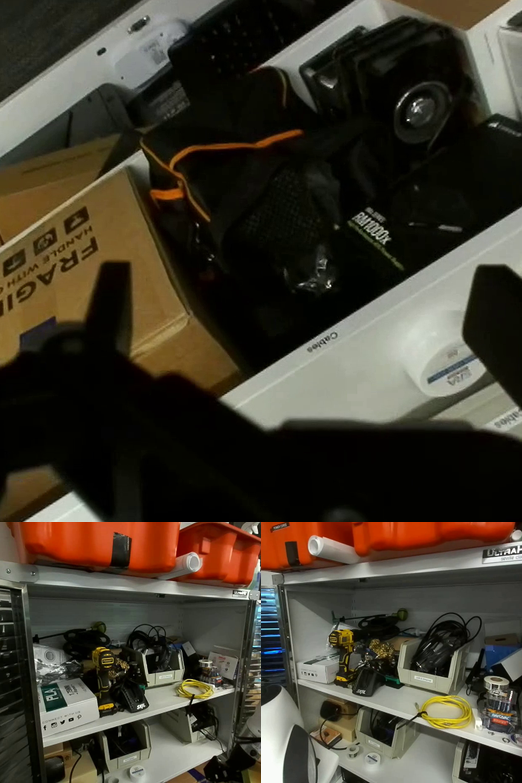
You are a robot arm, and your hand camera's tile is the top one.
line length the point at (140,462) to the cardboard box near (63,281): 62.5 cm
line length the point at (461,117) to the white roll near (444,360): 34.3 cm
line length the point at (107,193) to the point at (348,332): 40.5 cm
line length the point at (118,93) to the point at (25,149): 21.0 cm
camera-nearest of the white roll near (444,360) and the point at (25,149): The white roll near (444,360)
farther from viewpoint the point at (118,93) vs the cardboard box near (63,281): The point at (118,93)
